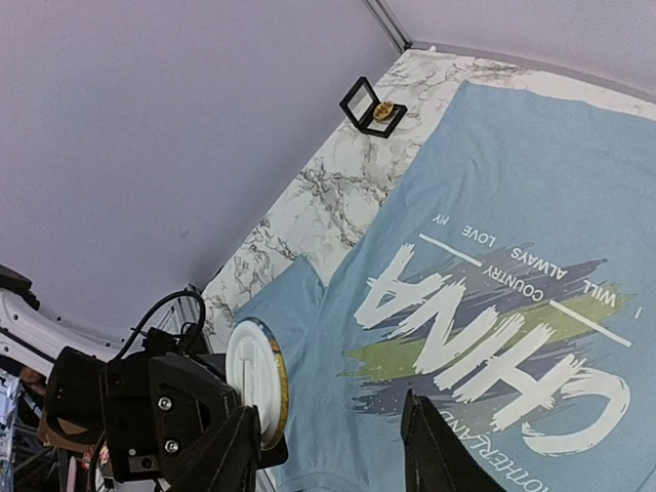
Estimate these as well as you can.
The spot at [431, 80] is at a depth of 56.5 cm.
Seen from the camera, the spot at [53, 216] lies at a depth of 53.7 cm.
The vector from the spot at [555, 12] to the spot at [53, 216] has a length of 88.7 cm.
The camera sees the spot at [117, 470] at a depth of 13.6 cm.
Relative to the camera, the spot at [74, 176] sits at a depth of 52.9 cm.
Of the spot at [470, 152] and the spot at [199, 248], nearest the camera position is the spot at [470, 152].
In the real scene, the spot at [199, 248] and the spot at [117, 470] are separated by 61.8 cm, point to point.
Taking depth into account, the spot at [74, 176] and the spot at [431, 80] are 66.9 cm apart.
